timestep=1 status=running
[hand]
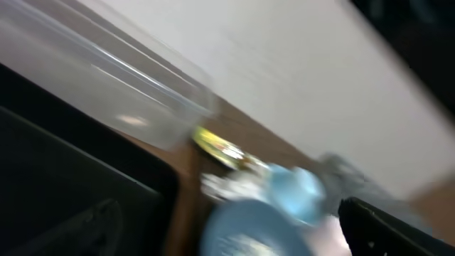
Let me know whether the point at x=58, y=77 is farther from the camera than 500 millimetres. no
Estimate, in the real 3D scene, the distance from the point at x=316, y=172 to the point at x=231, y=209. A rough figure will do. roughly 359 millimetres
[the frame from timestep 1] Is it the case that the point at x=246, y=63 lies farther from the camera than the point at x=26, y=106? yes
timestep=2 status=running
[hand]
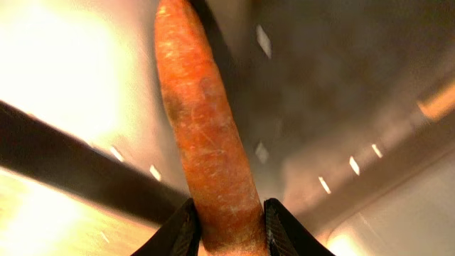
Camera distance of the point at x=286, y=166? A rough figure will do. roughly 117 millimetres
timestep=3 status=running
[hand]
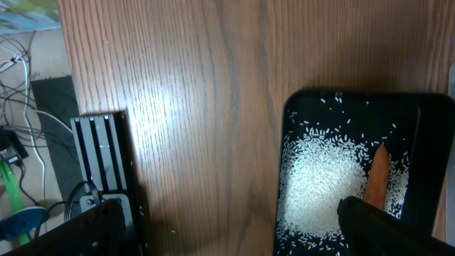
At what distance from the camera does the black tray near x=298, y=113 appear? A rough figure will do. roughly 293 millimetres
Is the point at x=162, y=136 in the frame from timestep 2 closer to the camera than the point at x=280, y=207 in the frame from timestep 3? yes
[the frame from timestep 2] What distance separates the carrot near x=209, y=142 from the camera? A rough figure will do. roughly 76 millimetres
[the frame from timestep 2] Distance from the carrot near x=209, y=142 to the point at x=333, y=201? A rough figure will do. roughly 101 millimetres
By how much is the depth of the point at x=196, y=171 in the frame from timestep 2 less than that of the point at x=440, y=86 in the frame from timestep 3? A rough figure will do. 201 millimetres
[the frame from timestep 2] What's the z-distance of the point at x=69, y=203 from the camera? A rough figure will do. roughly 103 millimetres
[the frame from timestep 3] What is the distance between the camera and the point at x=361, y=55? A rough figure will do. roughly 279 millimetres
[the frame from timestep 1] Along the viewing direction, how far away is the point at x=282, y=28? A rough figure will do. roughly 538 millimetres
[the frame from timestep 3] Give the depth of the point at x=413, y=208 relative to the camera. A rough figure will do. roughly 298 millimetres
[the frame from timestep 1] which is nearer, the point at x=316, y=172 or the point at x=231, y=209 the point at x=231, y=209
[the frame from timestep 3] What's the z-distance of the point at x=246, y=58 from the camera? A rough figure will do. roughly 288 millimetres
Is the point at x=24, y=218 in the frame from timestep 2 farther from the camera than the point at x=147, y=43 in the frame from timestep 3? no
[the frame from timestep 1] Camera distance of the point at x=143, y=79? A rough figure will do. roughly 268 millimetres
